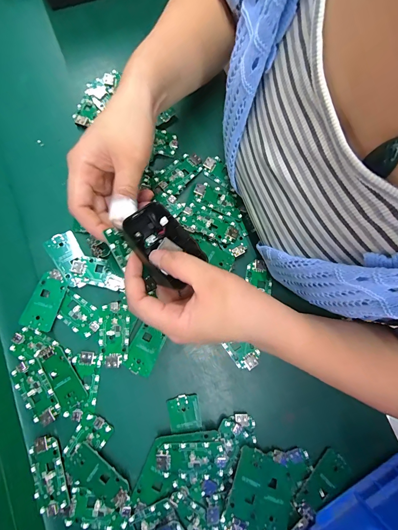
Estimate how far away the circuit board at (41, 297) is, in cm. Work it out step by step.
Edges: (57, 270), (31, 328)
Physical size ≈ 6.8 cm
Size in the image = √((57 − 31)² + (328 − 270)²) = 64 px
Focal length ≈ 270 px
Depth = focal length × physical size / size in the image = 270 × 6.8 / 64 = 28.7 cm
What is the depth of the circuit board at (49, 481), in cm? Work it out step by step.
Edges: (41, 437), (55, 516)
Physical size ≈ 7.5 cm
Size in the image = √((55 − 41)² + (516 − 437)²) = 80 px
Depth = focal length × physical size / size in the image = 270 × 7.5 / 80 = 25.3 cm
